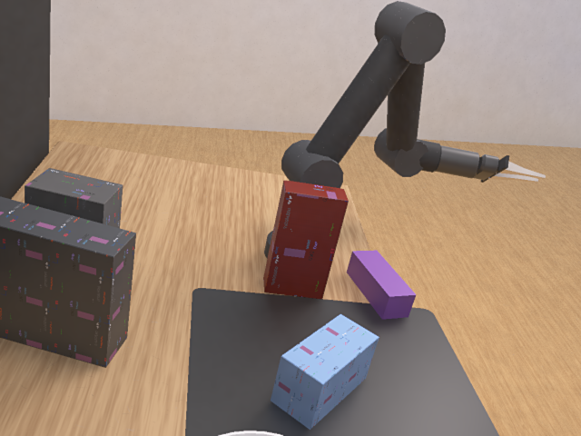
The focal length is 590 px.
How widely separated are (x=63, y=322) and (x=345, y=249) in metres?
0.544

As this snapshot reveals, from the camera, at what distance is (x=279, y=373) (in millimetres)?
685

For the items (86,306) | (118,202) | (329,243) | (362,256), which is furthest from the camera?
(362,256)

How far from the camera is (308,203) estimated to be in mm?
841

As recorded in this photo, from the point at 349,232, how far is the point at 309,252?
0.280 metres

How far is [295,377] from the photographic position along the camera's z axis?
0.671 metres

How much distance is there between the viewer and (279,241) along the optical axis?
2.839 feet

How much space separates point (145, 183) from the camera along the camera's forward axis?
116.4cm

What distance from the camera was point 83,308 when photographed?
0.670 metres

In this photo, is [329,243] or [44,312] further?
[329,243]

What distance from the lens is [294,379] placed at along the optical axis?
2.205 feet

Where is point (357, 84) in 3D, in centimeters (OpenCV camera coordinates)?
(10.1, -20.1, 88.8)

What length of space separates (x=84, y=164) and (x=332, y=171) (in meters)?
0.553

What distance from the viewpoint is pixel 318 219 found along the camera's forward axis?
85.4 centimetres

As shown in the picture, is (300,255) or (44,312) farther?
(300,255)

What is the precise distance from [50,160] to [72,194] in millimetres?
510

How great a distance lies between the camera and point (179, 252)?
0.963 m

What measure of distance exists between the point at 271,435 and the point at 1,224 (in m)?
0.370

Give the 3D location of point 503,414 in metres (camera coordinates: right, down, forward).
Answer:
(0.700, 0.646, 1.931)

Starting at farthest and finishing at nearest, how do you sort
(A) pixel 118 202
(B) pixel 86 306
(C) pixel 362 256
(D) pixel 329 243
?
(C) pixel 362 256, (D) pixel 329 243, (A) pixel 118 202, (B) pixel 86 306

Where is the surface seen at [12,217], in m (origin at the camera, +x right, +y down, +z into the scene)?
(-0.314, -0.001, 0.662)

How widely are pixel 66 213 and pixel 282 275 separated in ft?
1.075
